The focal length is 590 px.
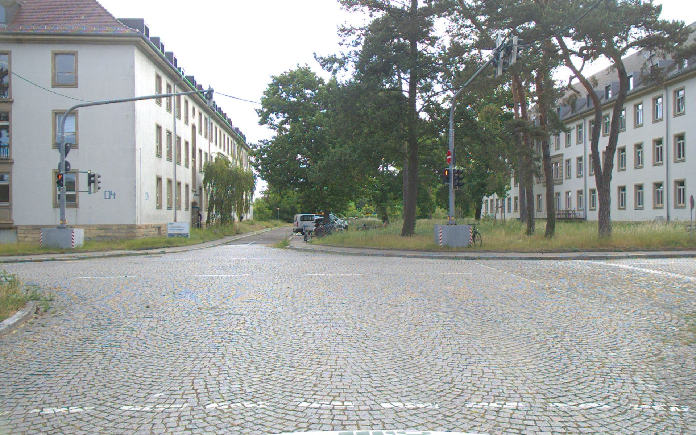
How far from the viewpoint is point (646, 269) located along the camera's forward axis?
16834 mm

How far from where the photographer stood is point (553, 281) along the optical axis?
1414cm

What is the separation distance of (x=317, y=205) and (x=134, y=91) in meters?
15.7

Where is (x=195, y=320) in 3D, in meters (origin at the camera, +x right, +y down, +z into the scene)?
(-2.42, 1.55, 8.95)

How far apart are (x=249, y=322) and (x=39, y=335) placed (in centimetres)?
281

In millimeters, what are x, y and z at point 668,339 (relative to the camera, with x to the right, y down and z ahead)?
(4093, 1549, 7596)

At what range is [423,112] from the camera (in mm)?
31743

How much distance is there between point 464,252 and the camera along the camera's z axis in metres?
24.7

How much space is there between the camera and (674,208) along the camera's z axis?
47.5 m

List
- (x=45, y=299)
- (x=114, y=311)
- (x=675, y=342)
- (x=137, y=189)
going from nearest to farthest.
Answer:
(x=675, y=342)
(x=114, y=311)
(x=45, y=299)
(x=137, y=189)

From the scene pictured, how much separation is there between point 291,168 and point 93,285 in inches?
1259

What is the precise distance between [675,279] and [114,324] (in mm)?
13005

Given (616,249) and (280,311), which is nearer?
(280,311)

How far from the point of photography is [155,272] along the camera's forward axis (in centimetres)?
1667

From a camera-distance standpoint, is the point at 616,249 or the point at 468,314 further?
the point at 616,249

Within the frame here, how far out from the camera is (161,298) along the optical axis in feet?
37.1

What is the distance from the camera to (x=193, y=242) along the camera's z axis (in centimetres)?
3523

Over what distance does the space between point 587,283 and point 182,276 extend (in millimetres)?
10273

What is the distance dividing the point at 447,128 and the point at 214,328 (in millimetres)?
21981

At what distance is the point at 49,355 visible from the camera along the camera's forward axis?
668cm

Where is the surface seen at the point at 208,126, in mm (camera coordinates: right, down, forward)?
(-14883, -8577, 60154)

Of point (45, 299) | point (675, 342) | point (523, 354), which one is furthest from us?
point (45, 299)

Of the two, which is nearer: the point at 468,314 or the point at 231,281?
the point at 468,314
